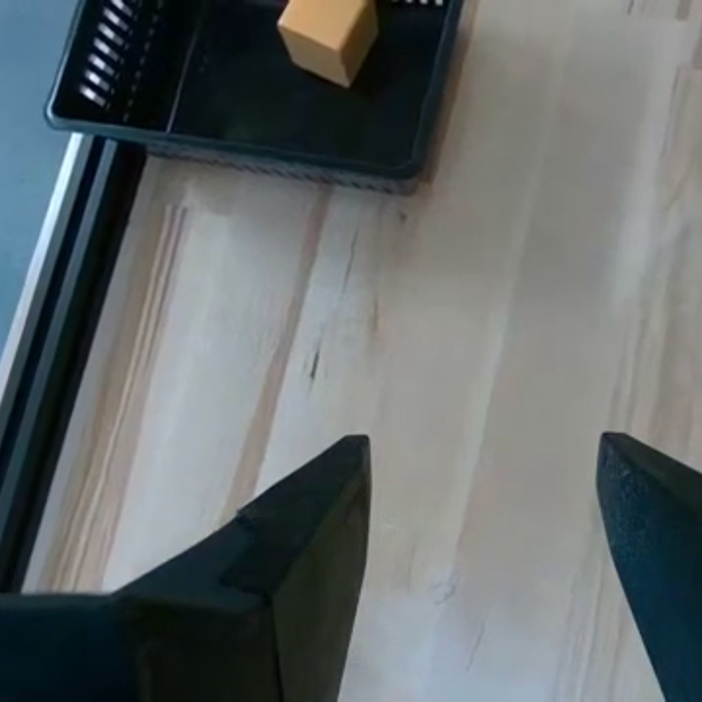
**Question:** Check whether the orange block seen at <326, 32> lies right of the TCP. True or false?
**Answer:** false

**Question:** I need the approach-axis distance from the fingertips to the orange block seen at <326, 32>. Give it in inches.
**Answer:** 7.4

